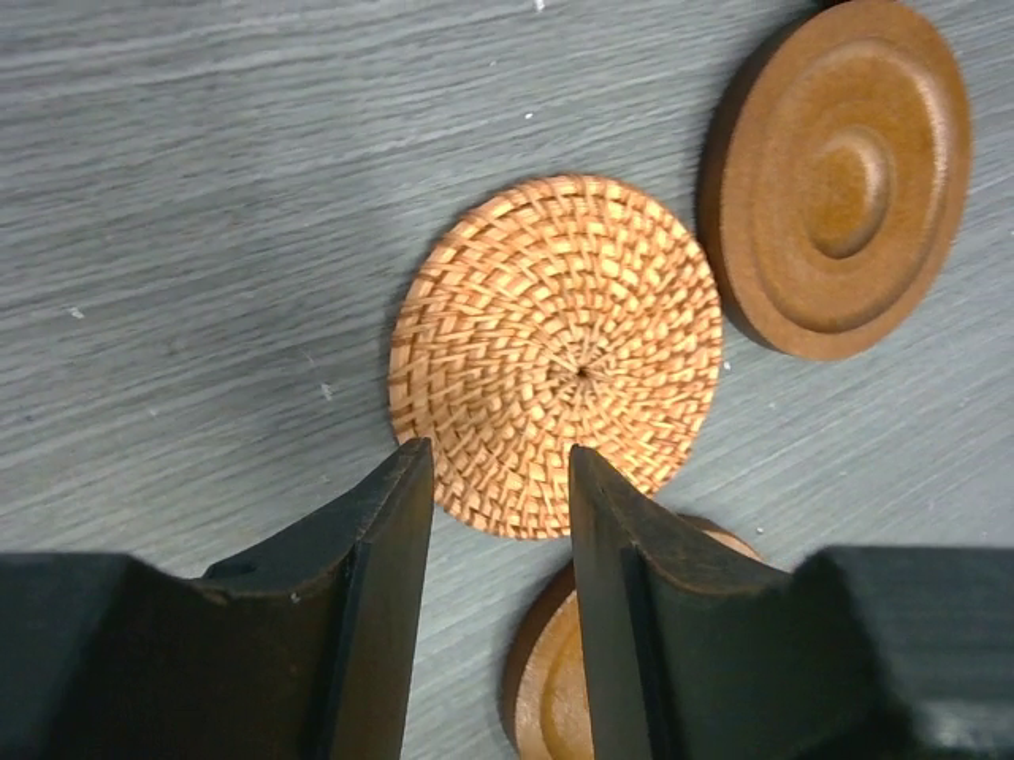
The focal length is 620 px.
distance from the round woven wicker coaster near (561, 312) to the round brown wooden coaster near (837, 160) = 107 millimetres
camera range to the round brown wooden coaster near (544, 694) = 196 millimetres
